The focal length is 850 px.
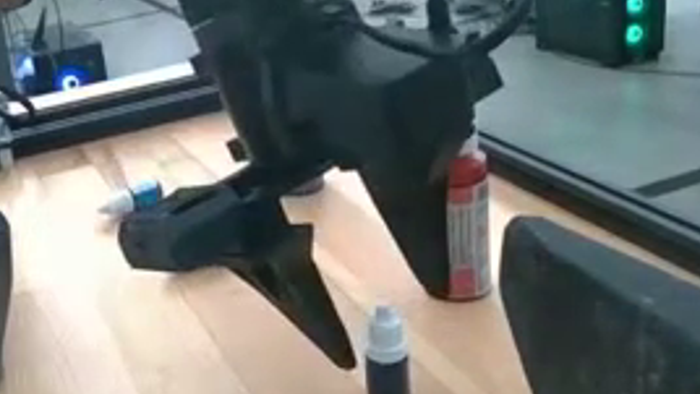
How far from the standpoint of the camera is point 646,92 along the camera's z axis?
309.8 centimetres

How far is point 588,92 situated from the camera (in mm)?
3143

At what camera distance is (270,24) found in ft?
1.080

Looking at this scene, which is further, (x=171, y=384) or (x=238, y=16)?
(x=171, y=384)

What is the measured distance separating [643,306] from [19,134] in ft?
2.371

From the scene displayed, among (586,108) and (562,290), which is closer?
(562,290)

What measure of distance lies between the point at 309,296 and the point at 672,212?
245 millimetres

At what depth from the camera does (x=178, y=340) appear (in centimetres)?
44.8

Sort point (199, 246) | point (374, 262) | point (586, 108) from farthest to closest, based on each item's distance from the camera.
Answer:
point (586, 108) > point (374, 262) > point (199, 246)

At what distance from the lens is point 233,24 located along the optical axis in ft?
1.083

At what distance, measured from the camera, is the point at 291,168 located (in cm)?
34.9

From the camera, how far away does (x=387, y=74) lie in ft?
1.013

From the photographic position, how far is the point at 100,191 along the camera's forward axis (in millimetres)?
638

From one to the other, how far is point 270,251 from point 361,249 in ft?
0.656

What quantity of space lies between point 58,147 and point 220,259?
46.8 cm

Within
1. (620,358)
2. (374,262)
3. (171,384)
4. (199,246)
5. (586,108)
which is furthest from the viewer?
(586,108)

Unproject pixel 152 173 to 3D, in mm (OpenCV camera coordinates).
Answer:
(-159, -19, 664)

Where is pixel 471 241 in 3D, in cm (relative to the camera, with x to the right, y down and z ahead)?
(5.9, 2.2, 46.0)

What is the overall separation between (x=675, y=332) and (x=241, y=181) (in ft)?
0.881

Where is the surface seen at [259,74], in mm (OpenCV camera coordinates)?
(-37, -49, 335)

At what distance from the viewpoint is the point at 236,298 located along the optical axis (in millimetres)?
484

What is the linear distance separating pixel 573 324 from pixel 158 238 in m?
0.231
